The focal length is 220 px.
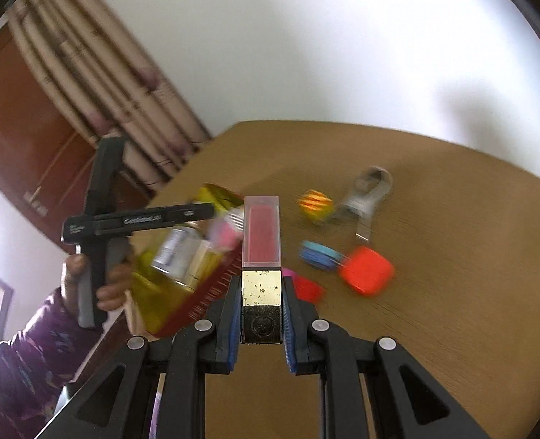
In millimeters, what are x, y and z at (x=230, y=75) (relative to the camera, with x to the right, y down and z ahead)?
(-104, -393, 505)

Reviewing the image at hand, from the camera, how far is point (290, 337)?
75mm

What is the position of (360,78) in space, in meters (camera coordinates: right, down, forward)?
(0.152, -0.237, 0.293)

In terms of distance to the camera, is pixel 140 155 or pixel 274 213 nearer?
pixel 274 213

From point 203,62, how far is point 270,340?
709mm

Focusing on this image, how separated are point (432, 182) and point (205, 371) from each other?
318 millimetres

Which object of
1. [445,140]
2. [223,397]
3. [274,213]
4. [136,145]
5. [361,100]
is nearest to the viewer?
[274,213]

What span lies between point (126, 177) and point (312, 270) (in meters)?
0.982

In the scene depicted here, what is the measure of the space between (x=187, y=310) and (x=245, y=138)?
46.4cm

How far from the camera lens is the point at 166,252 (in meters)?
0.331

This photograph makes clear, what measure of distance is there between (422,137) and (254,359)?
0.410m

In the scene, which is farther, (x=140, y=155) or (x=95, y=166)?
(x=140, y=155)

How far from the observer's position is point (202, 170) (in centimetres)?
55.7

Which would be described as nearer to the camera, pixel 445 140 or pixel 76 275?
pixel 76 275

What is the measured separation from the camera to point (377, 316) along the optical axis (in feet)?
0.590

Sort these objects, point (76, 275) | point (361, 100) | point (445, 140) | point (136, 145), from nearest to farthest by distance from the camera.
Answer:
point (76, 275) < point (445, 140) < point (361, 100) < point (136, 145)

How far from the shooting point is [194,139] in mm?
974

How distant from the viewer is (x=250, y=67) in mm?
440

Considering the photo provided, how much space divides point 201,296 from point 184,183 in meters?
0.392

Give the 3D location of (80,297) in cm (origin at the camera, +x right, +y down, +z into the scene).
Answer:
(-19.3, 7.8, 15.3)

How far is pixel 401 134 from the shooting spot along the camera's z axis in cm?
31.9

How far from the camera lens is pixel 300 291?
23.2cm

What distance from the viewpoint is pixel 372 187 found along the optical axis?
0.264 meters
